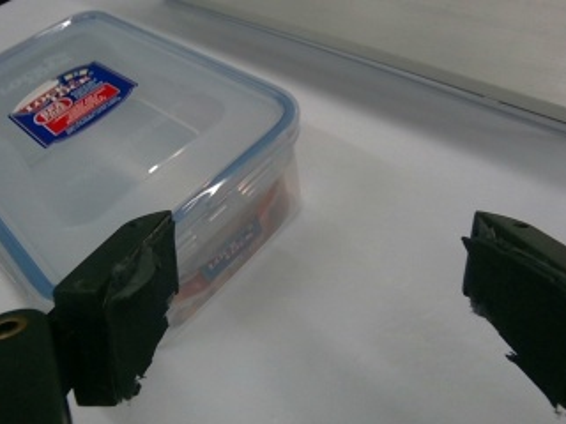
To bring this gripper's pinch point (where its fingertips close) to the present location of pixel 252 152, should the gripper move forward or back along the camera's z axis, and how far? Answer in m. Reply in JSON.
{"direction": "forward", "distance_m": 0.037}

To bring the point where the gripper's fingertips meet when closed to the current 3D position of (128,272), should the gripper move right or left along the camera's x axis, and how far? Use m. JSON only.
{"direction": "left", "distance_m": 0.039}

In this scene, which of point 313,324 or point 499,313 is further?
point 313,324

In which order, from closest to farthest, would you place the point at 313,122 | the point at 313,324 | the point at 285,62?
1. the point at 313,324
2. the point at 313,122
3. the point at 285,62

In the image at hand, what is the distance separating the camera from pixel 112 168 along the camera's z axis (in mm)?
153

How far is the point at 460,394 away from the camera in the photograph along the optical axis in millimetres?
150

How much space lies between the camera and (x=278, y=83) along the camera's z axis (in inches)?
11.17

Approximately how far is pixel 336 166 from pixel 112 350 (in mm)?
181

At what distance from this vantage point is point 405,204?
0.206 meters

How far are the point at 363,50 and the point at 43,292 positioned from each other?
0.799ft

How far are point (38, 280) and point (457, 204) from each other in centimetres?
18.9

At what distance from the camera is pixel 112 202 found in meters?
0.143

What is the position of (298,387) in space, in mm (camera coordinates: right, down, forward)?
(6, 74, 161)

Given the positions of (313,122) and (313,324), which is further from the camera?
(313,122)

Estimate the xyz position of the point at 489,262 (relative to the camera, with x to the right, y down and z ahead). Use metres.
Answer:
(0.046, 0.011, 0.085)

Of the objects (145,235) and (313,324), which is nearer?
(145,235)

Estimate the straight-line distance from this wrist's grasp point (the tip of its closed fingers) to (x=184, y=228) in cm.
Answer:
5.2

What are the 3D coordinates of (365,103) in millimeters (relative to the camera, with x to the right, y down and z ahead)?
(55, -73, 256)

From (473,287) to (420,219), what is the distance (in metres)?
0.111

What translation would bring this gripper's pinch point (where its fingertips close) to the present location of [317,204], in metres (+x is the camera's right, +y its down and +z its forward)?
(0.009, -0.011, 0.102)

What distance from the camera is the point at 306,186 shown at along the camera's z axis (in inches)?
8.78

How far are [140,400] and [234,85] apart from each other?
5.73 inches

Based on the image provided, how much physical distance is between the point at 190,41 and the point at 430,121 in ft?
0.730

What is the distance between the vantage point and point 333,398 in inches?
6.17

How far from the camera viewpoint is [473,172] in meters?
0.211

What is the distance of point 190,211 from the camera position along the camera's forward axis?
13.8 centimetres

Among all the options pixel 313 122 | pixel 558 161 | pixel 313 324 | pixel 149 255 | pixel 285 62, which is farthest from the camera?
pixel 285 62
